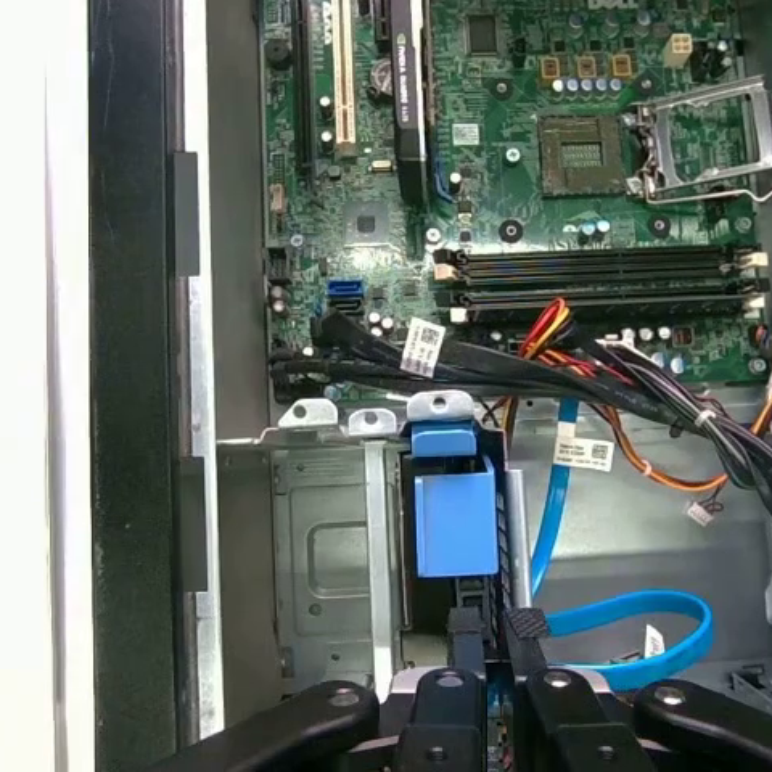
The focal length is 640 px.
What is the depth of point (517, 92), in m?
0.32
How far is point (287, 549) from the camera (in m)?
0.31
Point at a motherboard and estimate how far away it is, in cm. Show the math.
Pixel: (464, 148)
Edges: (266, 191), (730, 191)
Size in the image = 730 - 266 = 464 px
Real size ≈ 22.7 cm
Depth = focal length * real size / size in the image = 640 * 22.7 / 464 = 31.3 cm
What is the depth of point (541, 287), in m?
0.31
